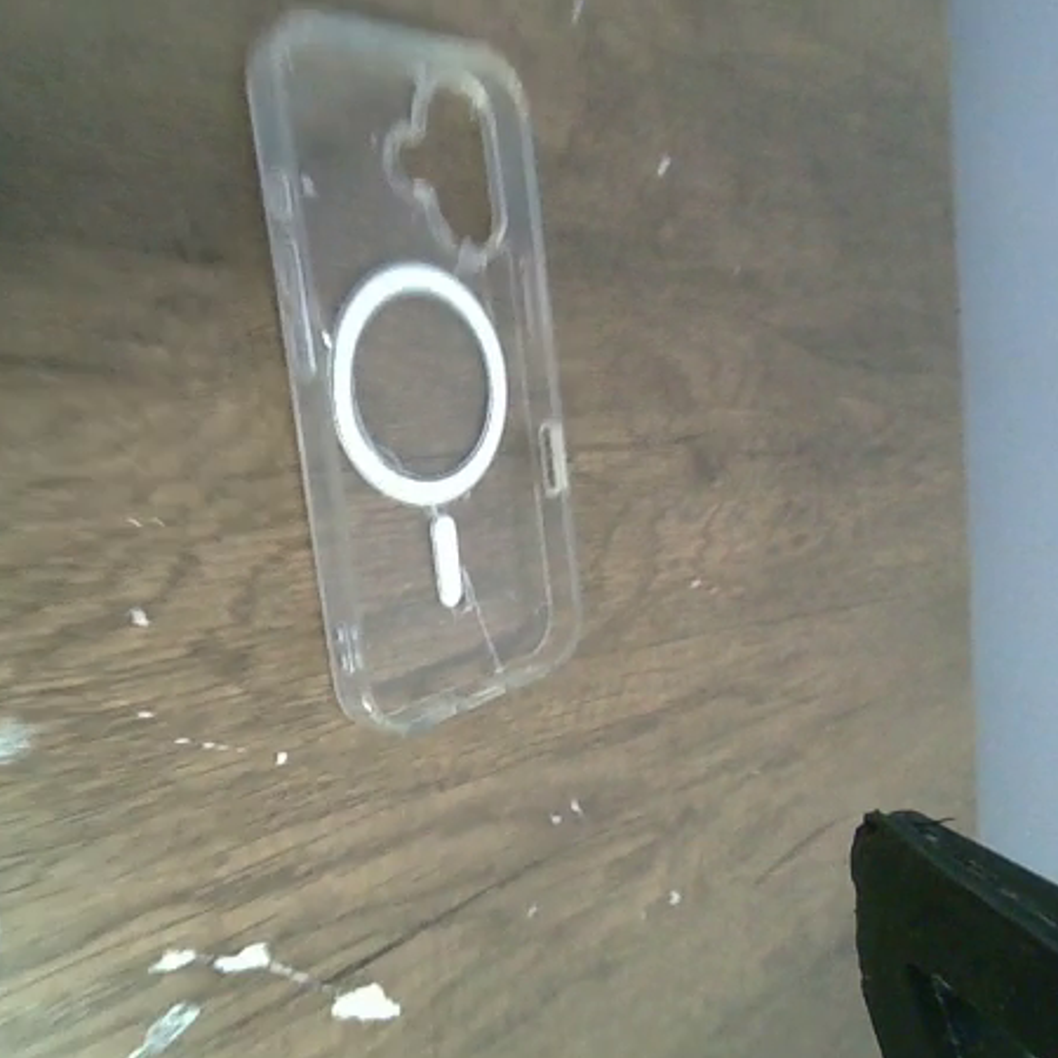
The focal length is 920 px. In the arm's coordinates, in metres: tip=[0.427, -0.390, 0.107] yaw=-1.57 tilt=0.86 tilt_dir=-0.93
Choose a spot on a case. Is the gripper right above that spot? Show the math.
Case: pixel (414, 327)
Spot straight below the gripper: (62, 744)
Gap right in the picture ≈ 0.082 m
Gap up in the picture ≈ 0.088 m
Picture right, in the arm's axes = (cos(yaw), sin(yaw)) = (cos(-1.57), sin(-1.57)) = (0.001, -1.000)
Picture up, in the arm's axes = (-sin(yaw), cos(yaw)) = (1.000, 0.001)
Move = gap right × picture right + gap up × picture up = 0.082 × (0.001, -1.000) + 0.088 × (1.000, 0.001) = (0.088, -0.082) m
Target = tip + move = (0.427, -0.390) + (0.088, -0.082) = (0.515, -0.472) m
Length of the move = √(0.088² + (-0.082)²) = 0.120 m
Lined up (within 0.02 m)? 0.120 ≥ 0.02, so no
